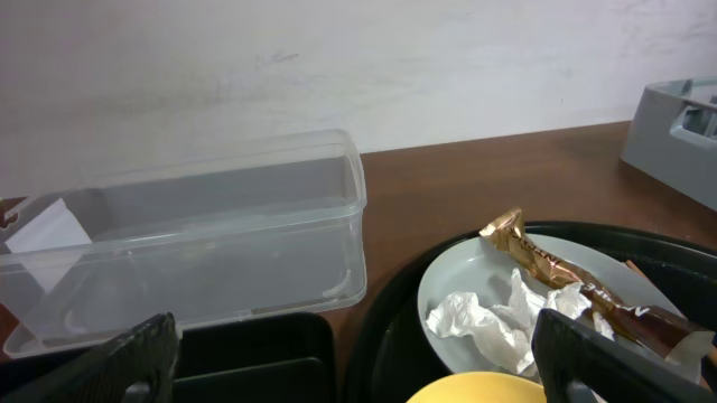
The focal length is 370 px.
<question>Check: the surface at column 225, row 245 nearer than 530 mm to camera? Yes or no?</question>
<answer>yes</answer>
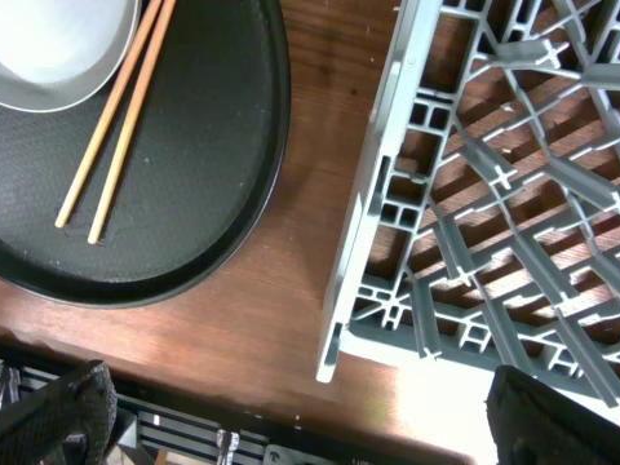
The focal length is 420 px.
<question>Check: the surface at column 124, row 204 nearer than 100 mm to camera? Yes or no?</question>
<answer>no</answer>
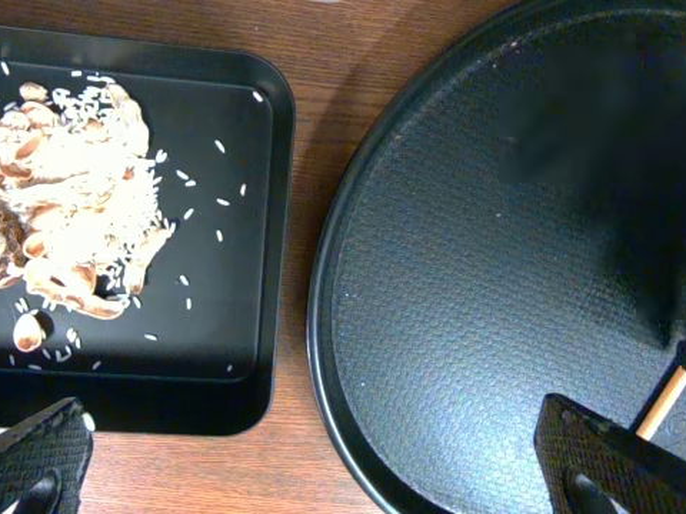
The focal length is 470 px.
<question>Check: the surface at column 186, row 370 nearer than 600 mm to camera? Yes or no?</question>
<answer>yes</answer>
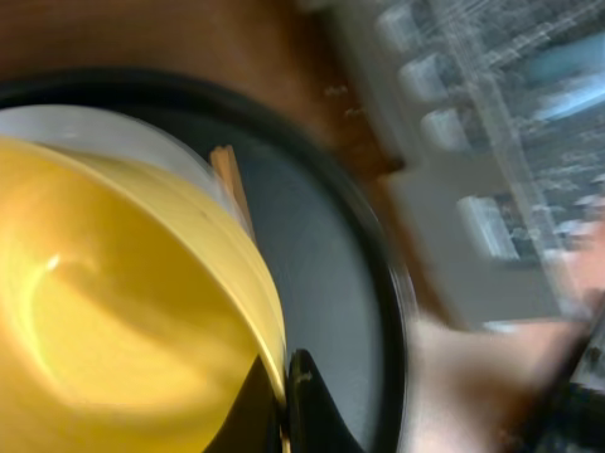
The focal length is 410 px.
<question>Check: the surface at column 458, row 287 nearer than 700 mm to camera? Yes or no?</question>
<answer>yes</answer>
